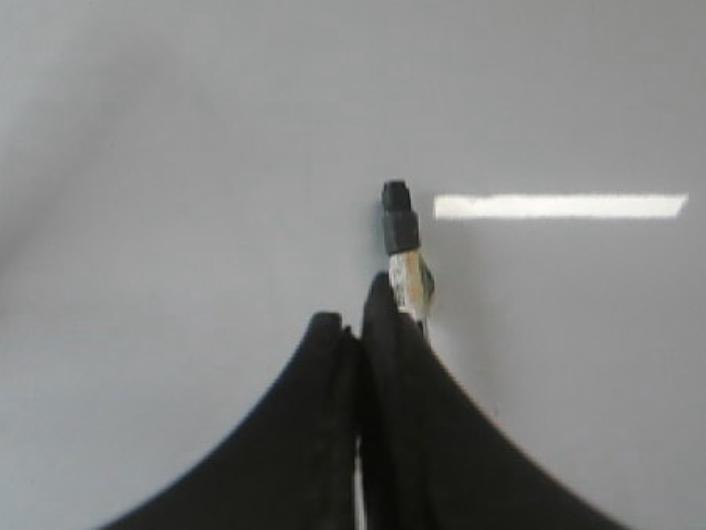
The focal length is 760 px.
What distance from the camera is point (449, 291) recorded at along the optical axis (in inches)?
17.30

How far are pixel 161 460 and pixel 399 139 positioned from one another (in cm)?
22.7

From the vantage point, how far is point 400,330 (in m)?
0.109

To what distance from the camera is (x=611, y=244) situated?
0.436 m

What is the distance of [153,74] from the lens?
0.454 meters

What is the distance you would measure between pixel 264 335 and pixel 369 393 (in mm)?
342

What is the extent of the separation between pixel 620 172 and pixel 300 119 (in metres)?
0.188

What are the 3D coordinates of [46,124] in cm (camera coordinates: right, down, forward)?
(-18.4, -8.4, 45.8)

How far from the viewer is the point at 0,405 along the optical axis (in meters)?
0.455

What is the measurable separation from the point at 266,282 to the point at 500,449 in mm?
370

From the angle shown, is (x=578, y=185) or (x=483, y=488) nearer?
(x=483, y=488)

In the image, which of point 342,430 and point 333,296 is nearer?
point 342,430

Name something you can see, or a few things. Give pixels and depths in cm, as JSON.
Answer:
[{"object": "marker", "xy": [399, 219], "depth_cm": 41.8}, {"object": "board", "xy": [178, 86], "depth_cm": 45.3}]

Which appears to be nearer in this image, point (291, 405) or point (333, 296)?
point (291, 405)

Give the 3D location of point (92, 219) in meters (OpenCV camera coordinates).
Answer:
(-0.153, -0.027, 0.456)

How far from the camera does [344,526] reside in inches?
2.85

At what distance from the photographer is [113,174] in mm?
456

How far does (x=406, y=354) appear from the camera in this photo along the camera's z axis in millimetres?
104
